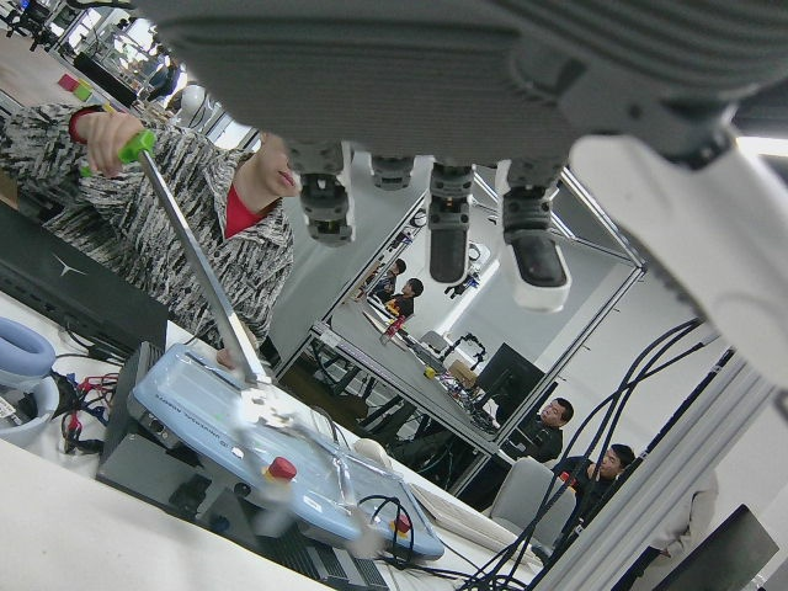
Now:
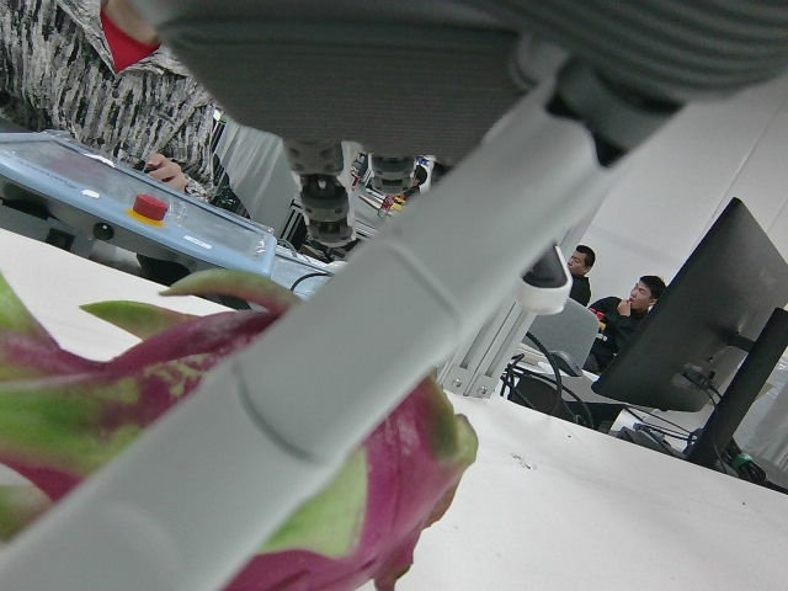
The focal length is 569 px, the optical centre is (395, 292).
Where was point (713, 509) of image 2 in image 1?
out of view
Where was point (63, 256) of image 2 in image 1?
[242, 555]
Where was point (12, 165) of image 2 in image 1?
[179, 423]
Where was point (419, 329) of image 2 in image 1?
out of view
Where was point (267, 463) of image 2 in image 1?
out of view
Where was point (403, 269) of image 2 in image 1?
out of view
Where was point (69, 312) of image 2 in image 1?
out of view
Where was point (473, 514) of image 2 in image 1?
out of view
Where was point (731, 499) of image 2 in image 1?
out of view
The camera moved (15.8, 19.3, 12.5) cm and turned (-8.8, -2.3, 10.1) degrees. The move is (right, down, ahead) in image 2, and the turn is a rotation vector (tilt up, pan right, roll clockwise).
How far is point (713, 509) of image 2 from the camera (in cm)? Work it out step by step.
Same point in image 1: out of view, so can't triangulate
Depth ~ 63.0 cm
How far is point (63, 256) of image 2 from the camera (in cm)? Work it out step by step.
Same point in image 1: (242, 555)
Lens distortion: small
Without the rotation = (242, 555) rotated by (8.8, 2.3, -10.1) degrees = (312, 473)
Parallax in x = 312 - 63 = 249 px
Pixels from centre = 312 - 395 = -83 px
Depth = (focal length * move right - pixels from centre * move ahead) / parallax = (569 * 15.8 - (-83) * 12.5) / 249 = (8990.2 - (-1037.5)) / 249 = 10027.7 / 249 = 40.3 cm
